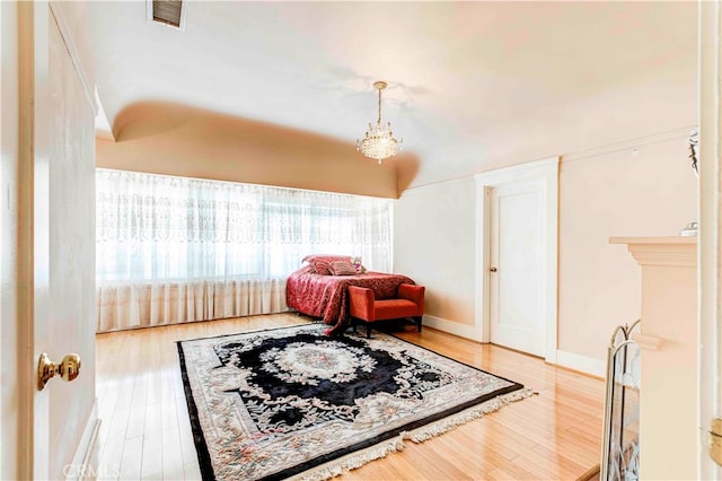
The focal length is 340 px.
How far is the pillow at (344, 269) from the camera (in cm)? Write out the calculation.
Endpoints: (330, 268), (355, 268)
Actual size ≈ 38.3 cm
Apparent size = 355 - 330 = 25 px
Distance = focal length · actual size / apparent size = 340 · 38.3 / 25 = 520.9 cm
